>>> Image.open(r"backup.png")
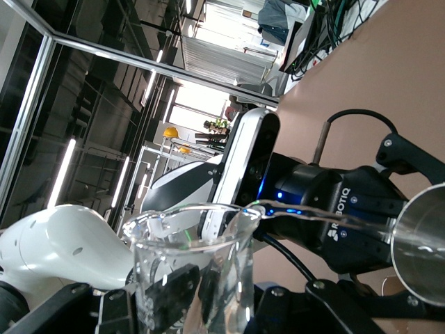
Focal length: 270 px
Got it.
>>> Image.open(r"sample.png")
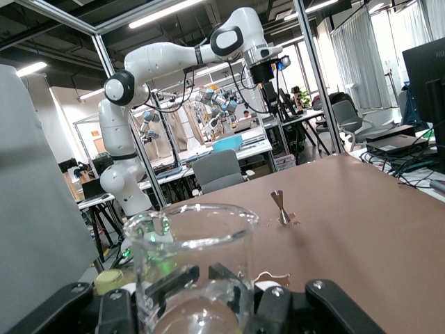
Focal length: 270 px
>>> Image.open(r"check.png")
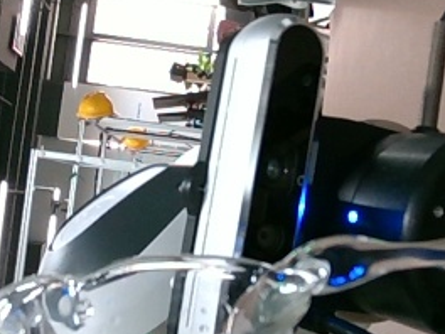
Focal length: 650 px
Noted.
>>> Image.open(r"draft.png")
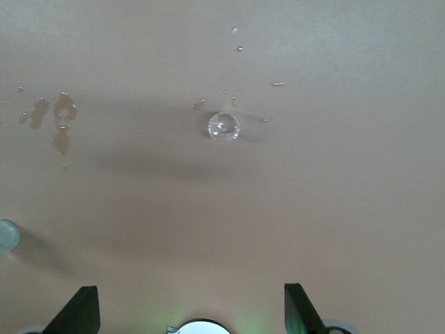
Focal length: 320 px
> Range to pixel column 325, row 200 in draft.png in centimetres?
61.2
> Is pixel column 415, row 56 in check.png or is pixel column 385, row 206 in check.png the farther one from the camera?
pixel column 415, row 56 in check.png
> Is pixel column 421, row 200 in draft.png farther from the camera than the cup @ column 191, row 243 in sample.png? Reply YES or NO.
YES.
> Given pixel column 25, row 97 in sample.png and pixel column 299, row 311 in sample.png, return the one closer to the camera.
pixel column 299, row 311 in sample.png
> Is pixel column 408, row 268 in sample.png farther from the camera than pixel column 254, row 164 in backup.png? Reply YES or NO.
YES.
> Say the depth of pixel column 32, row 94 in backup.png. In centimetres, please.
125.4
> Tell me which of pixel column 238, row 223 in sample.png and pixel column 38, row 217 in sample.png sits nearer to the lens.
pixel column 238, row 223 in sample.png
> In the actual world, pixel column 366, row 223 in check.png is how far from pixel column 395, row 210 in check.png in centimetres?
1.6
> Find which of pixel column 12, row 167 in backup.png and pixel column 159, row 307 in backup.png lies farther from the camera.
pixel column 12, row 167 in backup.png
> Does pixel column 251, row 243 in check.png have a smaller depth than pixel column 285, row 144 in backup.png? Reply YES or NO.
YES.
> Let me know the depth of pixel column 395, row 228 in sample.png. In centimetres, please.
74.2
